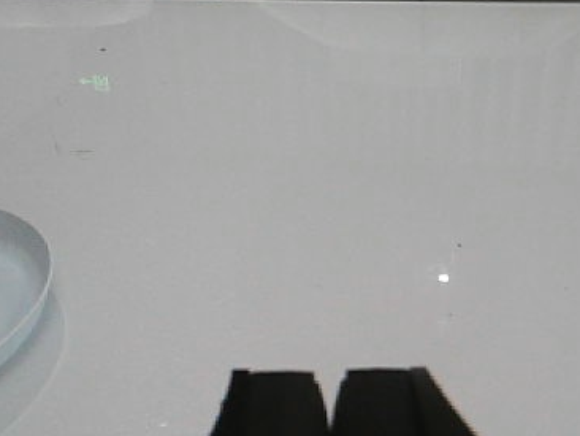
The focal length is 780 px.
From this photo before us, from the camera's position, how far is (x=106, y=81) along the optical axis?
2.231 feet

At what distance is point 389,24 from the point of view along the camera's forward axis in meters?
0.800

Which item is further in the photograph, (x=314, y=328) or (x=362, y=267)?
(x=362, y=267)

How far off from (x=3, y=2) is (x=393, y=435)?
90.4cm

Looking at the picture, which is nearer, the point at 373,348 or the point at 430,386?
the point at 430,386

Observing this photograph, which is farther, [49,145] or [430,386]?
[49,145]

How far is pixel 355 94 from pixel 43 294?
0.339 meters

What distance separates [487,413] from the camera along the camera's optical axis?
0.335 metres

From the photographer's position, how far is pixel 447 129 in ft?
1.906

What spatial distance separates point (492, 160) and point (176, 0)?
48.4 centimetres

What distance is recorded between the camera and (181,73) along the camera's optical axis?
0.694 meters

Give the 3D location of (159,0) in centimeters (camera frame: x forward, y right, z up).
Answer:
(88.6, -14.7, 24.4)

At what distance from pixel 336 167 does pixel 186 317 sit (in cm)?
18.1

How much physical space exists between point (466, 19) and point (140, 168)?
42.9cm

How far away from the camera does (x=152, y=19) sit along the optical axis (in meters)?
0.830

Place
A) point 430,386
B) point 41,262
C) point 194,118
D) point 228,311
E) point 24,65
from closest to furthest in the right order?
point 430,386
point 228,311
point 41,262
point 194,118
point 24,65

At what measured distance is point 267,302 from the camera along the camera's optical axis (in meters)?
0.408

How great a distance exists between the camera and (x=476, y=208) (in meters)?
0.482

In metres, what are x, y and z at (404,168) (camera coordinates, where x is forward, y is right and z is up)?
(0.531, 0.079, 0.034)

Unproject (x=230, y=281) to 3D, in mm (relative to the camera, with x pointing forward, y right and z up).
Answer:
(424, -32, -34)

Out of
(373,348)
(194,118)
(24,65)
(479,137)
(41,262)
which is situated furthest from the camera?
(24,65)

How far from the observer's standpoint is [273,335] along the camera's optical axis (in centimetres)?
38.5

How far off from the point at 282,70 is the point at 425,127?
0.551 feet
